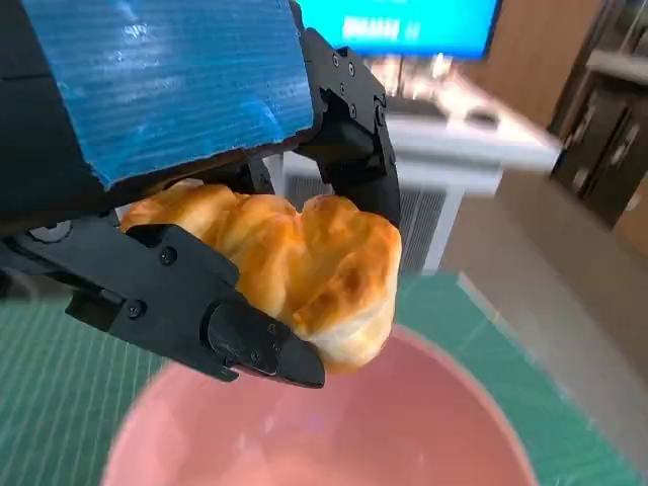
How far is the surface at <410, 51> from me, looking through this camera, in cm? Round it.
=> Approximately 96 centimetres
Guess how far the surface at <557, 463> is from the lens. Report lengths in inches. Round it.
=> Approximately 12 inches
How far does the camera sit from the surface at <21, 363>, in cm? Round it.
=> Approximately 31 centimetres
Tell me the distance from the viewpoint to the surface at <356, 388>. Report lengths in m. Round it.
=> Approximately 0.26 metres
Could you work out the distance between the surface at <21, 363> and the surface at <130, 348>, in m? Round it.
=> Approximately 0.08 metres
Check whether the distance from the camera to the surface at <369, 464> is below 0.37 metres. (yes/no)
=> Yes
